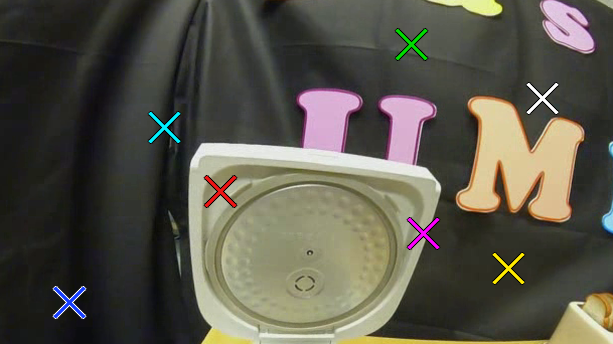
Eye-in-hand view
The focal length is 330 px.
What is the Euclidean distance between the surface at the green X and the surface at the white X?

335 millimetres

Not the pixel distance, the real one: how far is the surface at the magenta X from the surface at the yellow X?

537 millimetres

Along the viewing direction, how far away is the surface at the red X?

264 millimetres

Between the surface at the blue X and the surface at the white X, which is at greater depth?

The surface at the white X

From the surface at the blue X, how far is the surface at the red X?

462 millimetres

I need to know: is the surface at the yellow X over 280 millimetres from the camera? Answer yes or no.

Yes

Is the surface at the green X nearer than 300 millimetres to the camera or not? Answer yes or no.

No

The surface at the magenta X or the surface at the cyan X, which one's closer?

The surface at the magenta X

